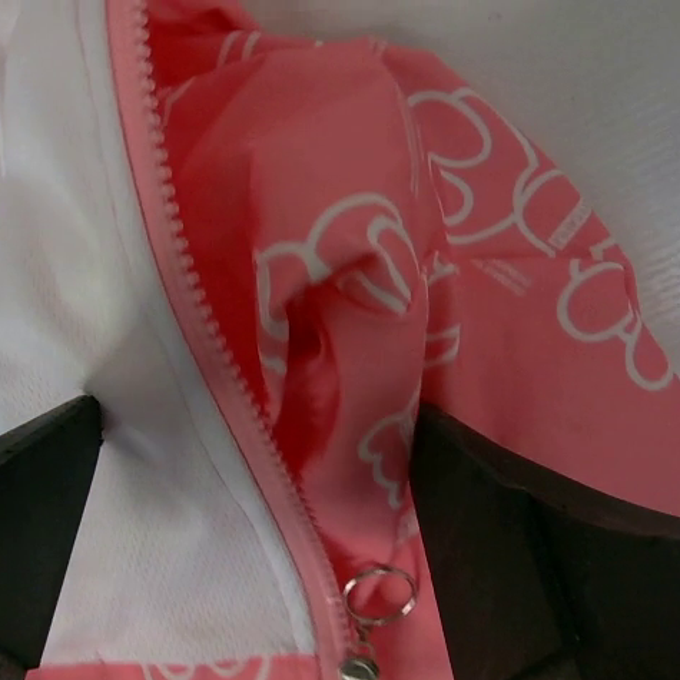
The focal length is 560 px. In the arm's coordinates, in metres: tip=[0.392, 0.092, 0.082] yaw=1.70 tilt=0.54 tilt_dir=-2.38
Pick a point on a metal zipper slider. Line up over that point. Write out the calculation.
Metal zipper slider: pixel (362, 664)
Going straight down, the gripper lands at: (249, 411)
Gap right in the image ~ 0.038 m
Gap up in the image ~ -0.061 m
Image right, in the arm's axes = (cos(yaw), sin(yaw)) = (cos(1.70), sin(1.70)) = (-0.129, 0.992)
Image up, in the arm's axes = (-sin(yaw), cos(yaw)) = (-0.992, -0.129)
Move = gap right * image right + gap up * image up = 0.038 * (-0.129, 0.992) + (-0.061) * (-0.992, -0.129) = (0.056, 0.046) m
Goal = tip + move = (0.392, 0.092) + (0.056, 0.046) = (0.448, 0.138) m
Length of the move = sqrt(0.056**2 + 0.046**2) = 0.072 m
Already lined up (within 0.02 m)? 0.072 >= 0.02, so no
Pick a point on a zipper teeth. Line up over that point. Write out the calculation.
Zipper teeth: pixel (285, 476)
Going straight down, the gripper lands at: (249, 411)
Gap right in the image ~ 0.017 m
Gap up in the image ~ -0.003 m
Image right, in the arm's axes = (cos(yaw), sin(yaw)) = (cos(1.70), sin(1.70)) = (-0.129, 0.992)
Image up, in the arm's axes = (-sin(yaw), cos(yaw)) = (-0.992, -0.129)
Move = gap right * image right + gap up * image up = 0.017 * (-0.129, 0.992) + (-0.003) * (-0.992, -0.129) = (0.001, 0.017) m
Goal = tip + move = (0.392, 0.092) + (0.001, 0.017) = (0.393, 0.109) m
Length of the move = sqrt(0.001**2 + 0.017**2) = 0.017 m
Already lined up (within 0.02 m)? 0.017 < 0.02, so yes
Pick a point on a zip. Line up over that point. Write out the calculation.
Zip: pixel (327, 622)
Going straight down, the gripper lands at: (249, 411)
Gap right in the image ~ 0.028 m
Gap up in the image ~ -0.047 m
Image right, in the arm's axes = (cos(yaw), sin(yaw)) = (cos(1.70), sin(1.70)) = (-0.129, 0.992)
Image up, in the arm's axes = (-sin(yaw), cos(yaw)) = (-0.992, -0.129)
Move = gap right * image right + gap up * image up = 0.028 * (-0.129, 0.992) + (-0.047) * (-0.992, -0.129) = (0.043, 0.034) m
Goal = tip + move = (0.392, 0.092) + (0.043, 0.034) = (0.435, 0.126) m
Length of the move = sqrt(0.043**2 + 0.034**2) = 0.055 m
Already lined up (within 0.02 m)? 0.055 >= 0.02, so no
